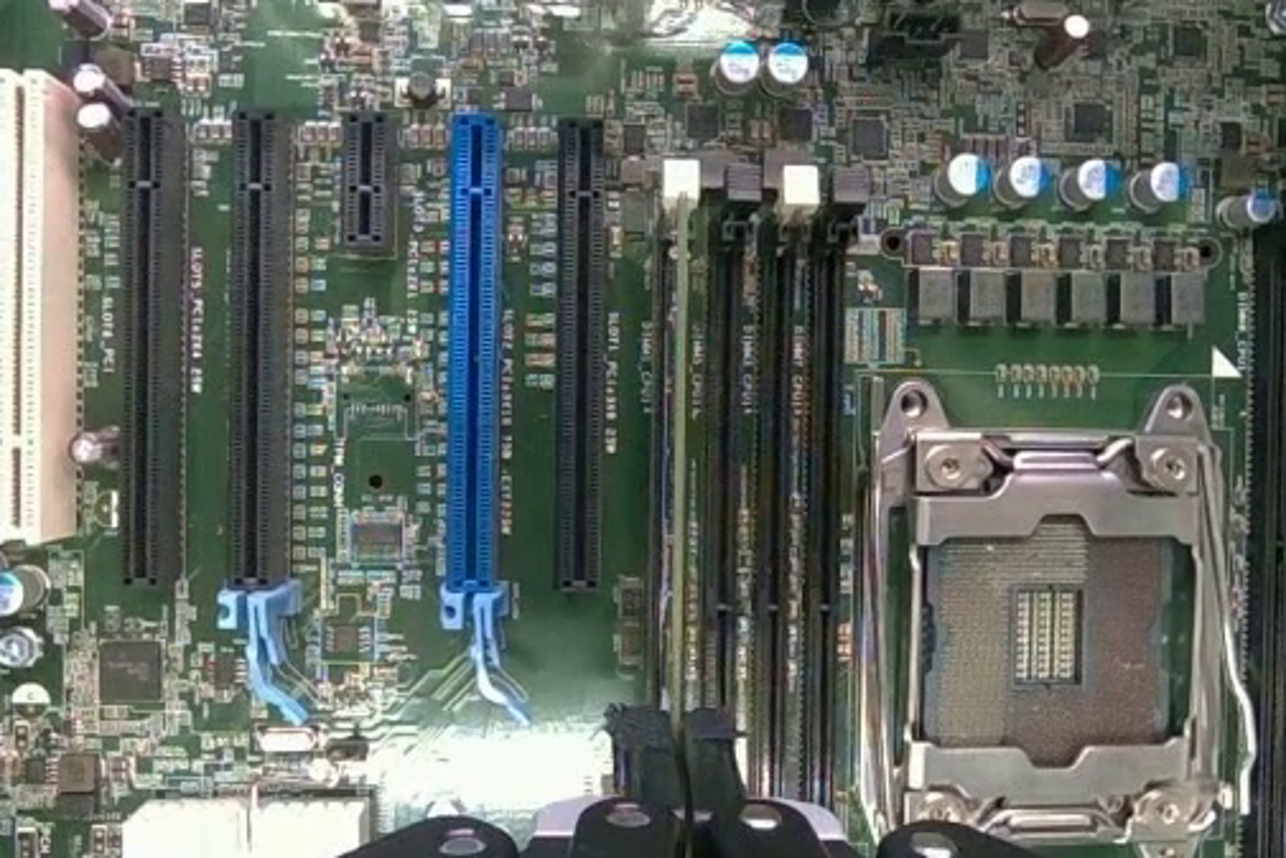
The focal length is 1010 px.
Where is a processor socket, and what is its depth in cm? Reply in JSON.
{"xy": [1047, 630], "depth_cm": 20.3}
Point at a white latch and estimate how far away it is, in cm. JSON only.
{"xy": [683, 184], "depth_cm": 18.2}
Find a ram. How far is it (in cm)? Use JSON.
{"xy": [678, 467], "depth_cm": 19.3}
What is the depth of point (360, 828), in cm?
19.3
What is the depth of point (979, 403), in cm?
20.4
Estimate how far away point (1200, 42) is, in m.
0.207
